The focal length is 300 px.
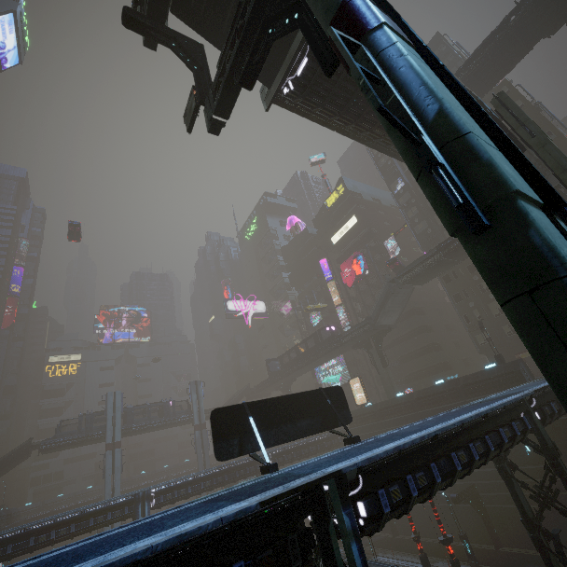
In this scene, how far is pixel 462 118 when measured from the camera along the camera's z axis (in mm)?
3445

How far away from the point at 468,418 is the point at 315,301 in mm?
53292

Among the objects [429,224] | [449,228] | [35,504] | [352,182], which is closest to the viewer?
[449,228]

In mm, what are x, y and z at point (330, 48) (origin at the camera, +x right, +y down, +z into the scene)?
(994, -4925, 6210)

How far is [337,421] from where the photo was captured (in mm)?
15764

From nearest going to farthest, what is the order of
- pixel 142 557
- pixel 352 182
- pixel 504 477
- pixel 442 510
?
pixel 142 557
pixel 504 477
pixel 442 510
pixel 352 182

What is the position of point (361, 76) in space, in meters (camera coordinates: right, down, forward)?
(0.93, -2.47, 3.51)

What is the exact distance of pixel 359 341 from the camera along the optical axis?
46.3 meters

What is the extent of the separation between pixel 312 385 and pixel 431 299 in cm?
3614

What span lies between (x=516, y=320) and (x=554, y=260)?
624mm

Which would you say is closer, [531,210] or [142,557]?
[531,210]

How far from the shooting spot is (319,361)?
52.7 metres

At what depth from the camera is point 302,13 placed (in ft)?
24.9

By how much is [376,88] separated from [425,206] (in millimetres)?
48265

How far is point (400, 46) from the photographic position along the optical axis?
4127mm

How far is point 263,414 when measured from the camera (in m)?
14.0

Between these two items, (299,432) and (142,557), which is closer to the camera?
(142,557)

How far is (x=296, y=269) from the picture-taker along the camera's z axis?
242 ft

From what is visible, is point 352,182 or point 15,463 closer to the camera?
point 15,463

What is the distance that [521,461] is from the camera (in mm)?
25805

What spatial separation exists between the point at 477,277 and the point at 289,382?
3937 cm

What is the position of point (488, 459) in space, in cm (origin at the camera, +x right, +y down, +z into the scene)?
(833, 715, 1206)

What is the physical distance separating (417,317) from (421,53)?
46.6 m
